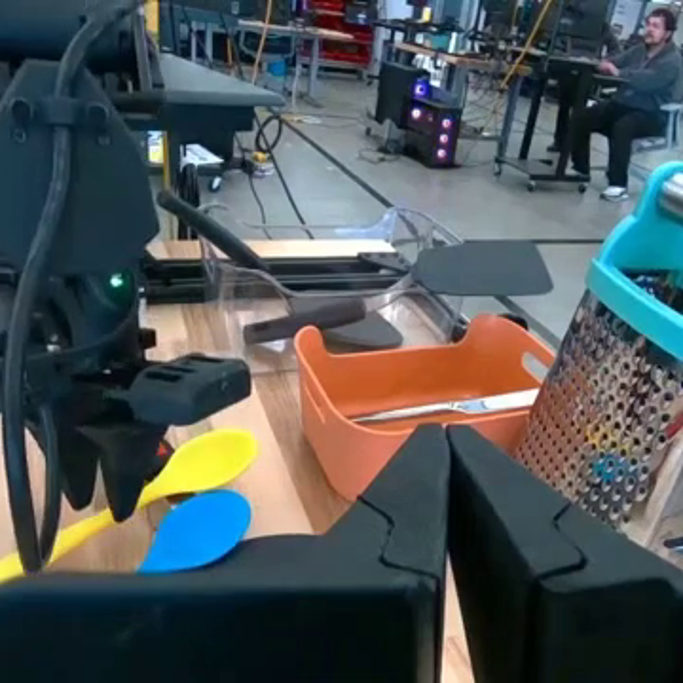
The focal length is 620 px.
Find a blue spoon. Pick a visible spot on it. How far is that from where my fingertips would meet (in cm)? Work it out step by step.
Where the fingertips would meet: pixel (447, 448), depth ≈ 10.9 cm
Blue spoon: pixel (203, 528), depth ≈ 36.7 cm
Forward = object depth - fingertip depth = 36.7 - 10.9 = 25.8 cm
Right of the fingertips ≈ -12.0 cm
Down from the fingertips ≈ 9.2 cm
Distance = √(forward² + right² + down²) = √(25.8² + (-12.0)² + 9.2²) = 29.9 cm
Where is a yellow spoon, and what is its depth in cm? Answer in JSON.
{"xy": [211, 458], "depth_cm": 40.1}
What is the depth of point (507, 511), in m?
0.071
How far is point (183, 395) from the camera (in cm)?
27.6
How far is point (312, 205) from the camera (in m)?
3.606
